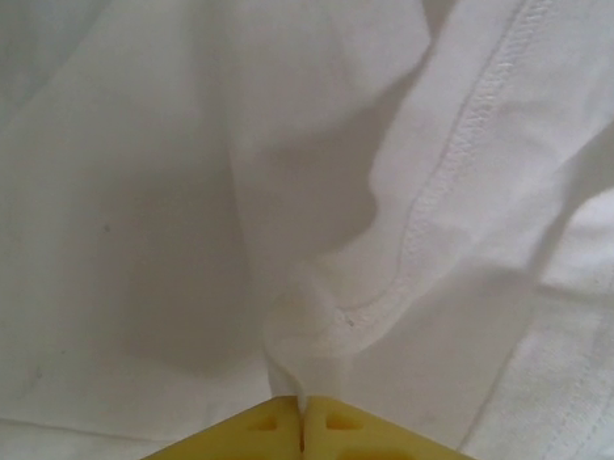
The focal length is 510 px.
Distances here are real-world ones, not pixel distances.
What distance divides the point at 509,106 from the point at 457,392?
77 millimetres

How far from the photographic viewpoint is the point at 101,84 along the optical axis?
0.411 feet

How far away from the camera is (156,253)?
13.2cm

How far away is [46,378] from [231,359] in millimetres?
46

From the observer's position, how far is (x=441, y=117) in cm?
13.5

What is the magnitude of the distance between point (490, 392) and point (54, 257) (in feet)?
0.390

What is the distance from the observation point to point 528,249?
0.144 m

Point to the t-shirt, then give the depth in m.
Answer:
(129, 248), 0.131 m

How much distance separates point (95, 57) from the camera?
123 millimetres

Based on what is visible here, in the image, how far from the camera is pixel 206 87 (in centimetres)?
13.3

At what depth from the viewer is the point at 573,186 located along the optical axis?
5.72 inches

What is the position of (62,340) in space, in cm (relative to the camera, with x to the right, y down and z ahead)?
(-6.2, 2.8, 12.7)

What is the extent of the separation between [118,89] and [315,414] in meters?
0.093

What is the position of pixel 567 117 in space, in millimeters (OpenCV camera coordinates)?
(72, -31, 143)

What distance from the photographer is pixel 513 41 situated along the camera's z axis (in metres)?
0.136

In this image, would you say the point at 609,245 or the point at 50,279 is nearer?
the point at 50,279

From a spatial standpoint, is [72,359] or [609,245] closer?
[72,359]
